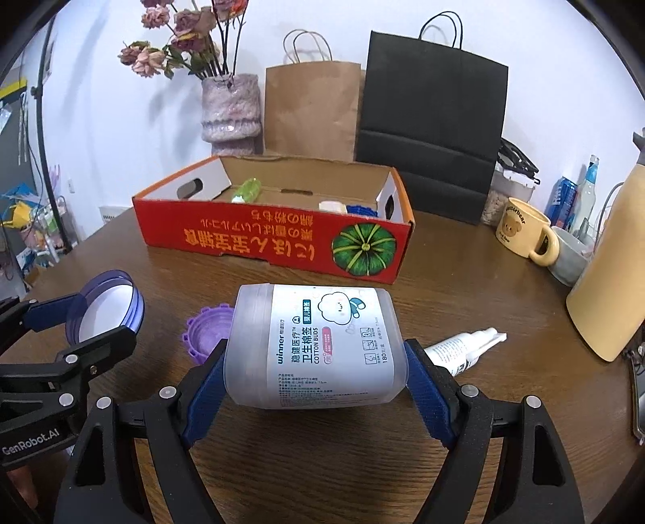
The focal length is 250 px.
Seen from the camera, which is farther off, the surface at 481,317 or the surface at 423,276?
the surface at 423,276
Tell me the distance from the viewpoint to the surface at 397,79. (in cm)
29.4 cm
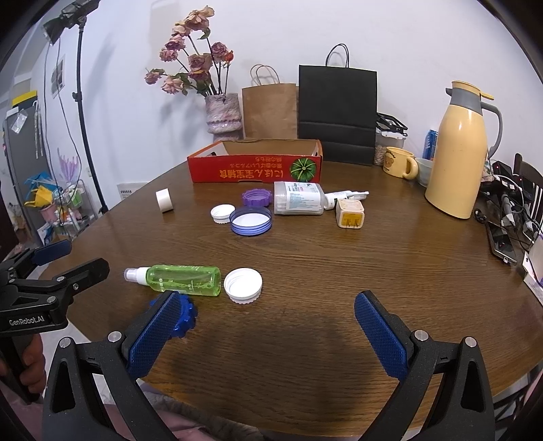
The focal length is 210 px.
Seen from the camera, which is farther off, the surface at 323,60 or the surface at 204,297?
the surface at 323,60
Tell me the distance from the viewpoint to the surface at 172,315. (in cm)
9.2 cm
